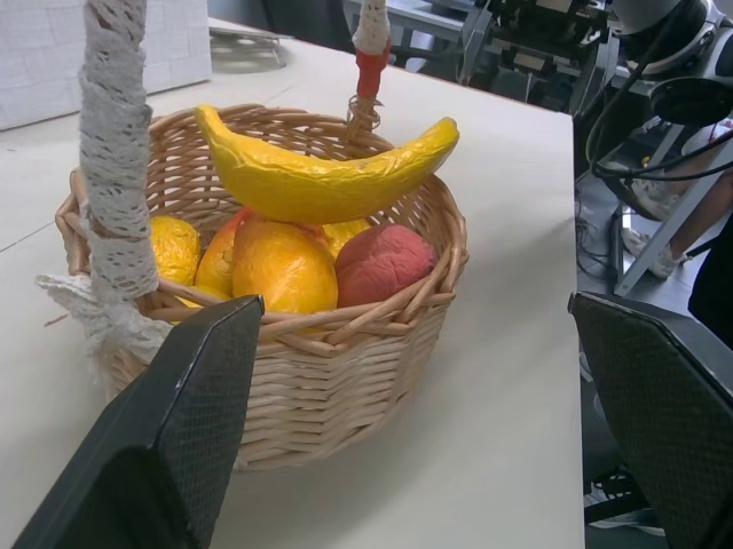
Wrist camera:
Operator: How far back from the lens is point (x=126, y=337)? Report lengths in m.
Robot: Around 0.15m.
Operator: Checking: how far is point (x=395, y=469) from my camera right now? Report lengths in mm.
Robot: Around 220mm.
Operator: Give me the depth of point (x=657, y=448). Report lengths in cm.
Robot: Around 7cm.
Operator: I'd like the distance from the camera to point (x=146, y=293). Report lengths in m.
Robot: Around 0.15m.
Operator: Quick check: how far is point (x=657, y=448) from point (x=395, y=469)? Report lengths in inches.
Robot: Around 7in.
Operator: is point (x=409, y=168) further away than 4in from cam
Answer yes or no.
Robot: Yes.
